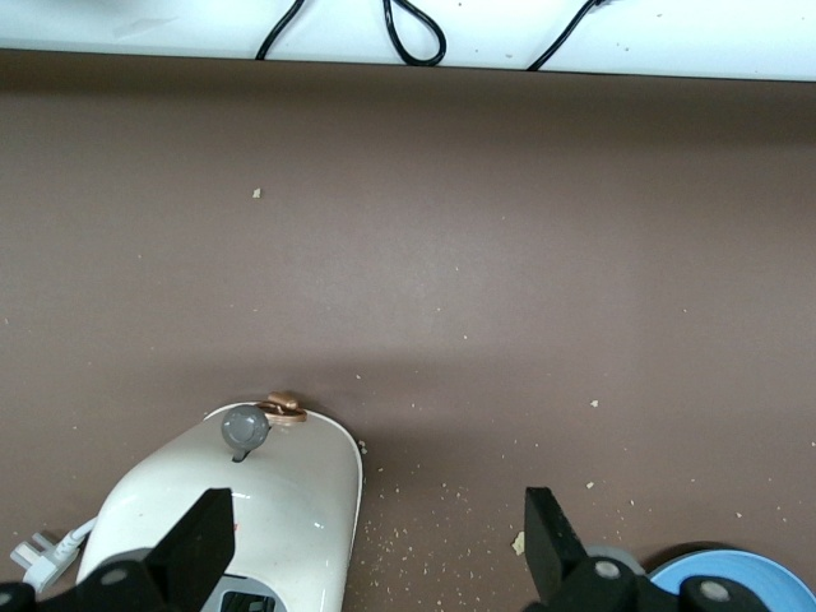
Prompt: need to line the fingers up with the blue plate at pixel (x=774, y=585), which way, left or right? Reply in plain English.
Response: In the photo, the blue plate at pixel (x=774, y=585) is found to the right of the gripper.

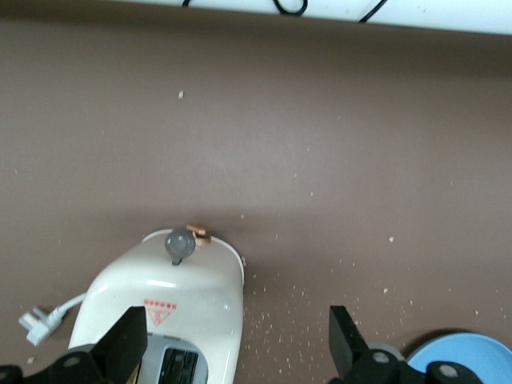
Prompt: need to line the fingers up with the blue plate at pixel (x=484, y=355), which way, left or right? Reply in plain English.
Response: In the photo, the blue plate at pixel (x=484, y=355) is found to the right of the gripper.

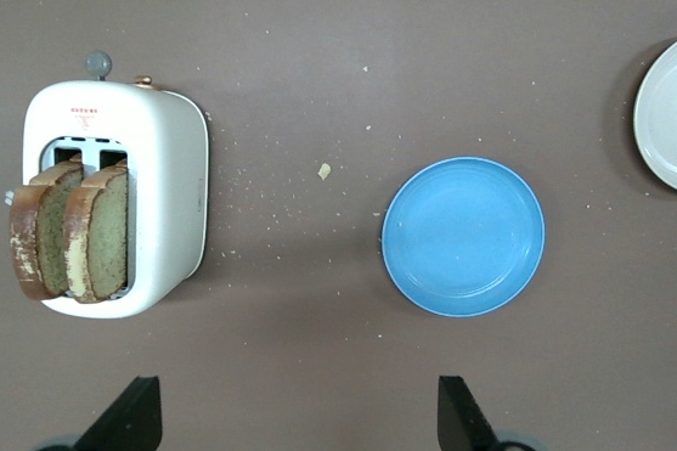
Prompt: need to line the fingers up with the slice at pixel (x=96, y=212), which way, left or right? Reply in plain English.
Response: In the photo, the slice at pixel (x=96, y=212) is found to the left of the gripper.

